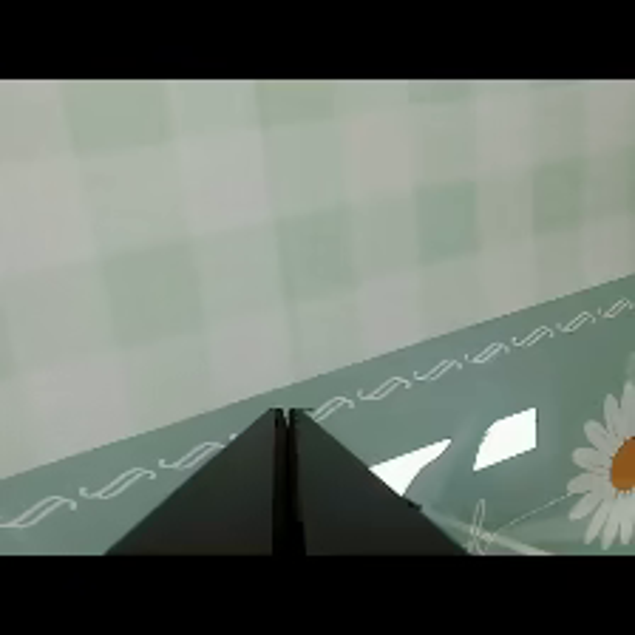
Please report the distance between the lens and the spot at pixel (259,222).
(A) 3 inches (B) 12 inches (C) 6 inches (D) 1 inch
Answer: (B) 12 inches
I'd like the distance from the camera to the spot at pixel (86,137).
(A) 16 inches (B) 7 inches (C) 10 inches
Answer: (C) 10 inches
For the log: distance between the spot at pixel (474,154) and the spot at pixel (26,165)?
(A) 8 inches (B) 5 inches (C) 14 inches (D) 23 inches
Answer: (A) 8 inches
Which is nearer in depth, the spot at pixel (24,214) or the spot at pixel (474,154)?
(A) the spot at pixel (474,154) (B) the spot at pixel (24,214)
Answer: (B) the spot at pixel (24,214)
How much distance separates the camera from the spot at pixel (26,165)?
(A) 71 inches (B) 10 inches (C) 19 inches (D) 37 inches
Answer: (B) 10 inches
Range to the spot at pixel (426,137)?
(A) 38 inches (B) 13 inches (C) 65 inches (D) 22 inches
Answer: (B) 13 inches
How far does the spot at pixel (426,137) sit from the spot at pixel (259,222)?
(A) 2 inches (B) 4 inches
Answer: (B) 4 inches
